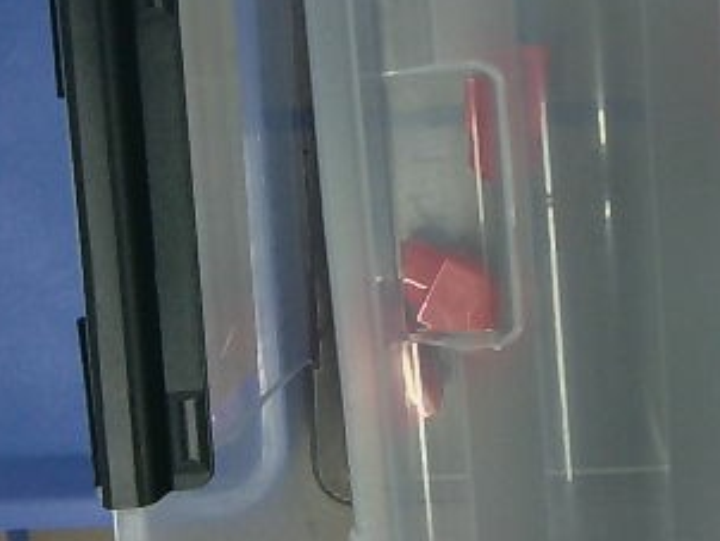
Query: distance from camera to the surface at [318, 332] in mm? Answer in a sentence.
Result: The distance from the camera to the surface at [318, 332] is 506 millimetres.
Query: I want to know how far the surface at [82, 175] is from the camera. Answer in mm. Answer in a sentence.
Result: Seen from the camera, the surface at [82, 175] lies at a depth of 330 millimetres.
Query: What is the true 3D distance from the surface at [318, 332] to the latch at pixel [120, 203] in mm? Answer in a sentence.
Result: The direct distance between the surface at [318, 332] and the latch at pixel [120, 203] works out to 187 millimetres.
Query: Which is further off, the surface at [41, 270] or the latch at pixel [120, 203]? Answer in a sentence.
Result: Comparing the surface at [41, 270] with the latch at pixel [120, 203], the object at greater depth is the surface at [41, 270].
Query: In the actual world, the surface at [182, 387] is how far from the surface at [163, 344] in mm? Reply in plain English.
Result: Straight-line distance, the surface at [182, 387] to the surface at [163, 344]: 15 millimetres.
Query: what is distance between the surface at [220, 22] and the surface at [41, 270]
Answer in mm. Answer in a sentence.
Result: Measured point to point, the surface at [220, 22] and the surface at [41, 270] are 172 millimetres apart.
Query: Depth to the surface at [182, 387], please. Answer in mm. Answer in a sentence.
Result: Measured from the camera, the surface at [182, 387] is 349 millimetres away.
